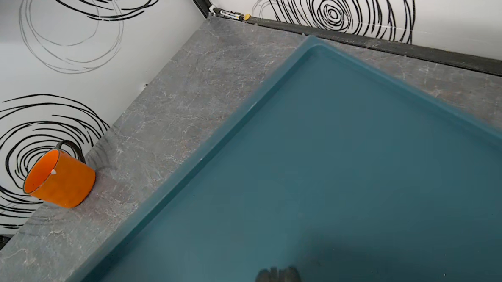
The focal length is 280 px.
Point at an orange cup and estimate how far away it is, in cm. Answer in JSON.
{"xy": [60, 181], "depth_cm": 53.5}
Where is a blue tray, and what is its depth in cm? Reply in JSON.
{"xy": [472, 260], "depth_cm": 8.6}
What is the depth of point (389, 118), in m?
0.12
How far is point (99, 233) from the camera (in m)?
0.51
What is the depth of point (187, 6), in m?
0.79
